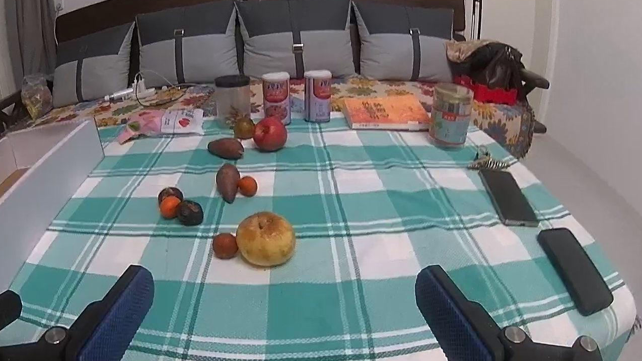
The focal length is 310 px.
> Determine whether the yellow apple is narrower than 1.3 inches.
no
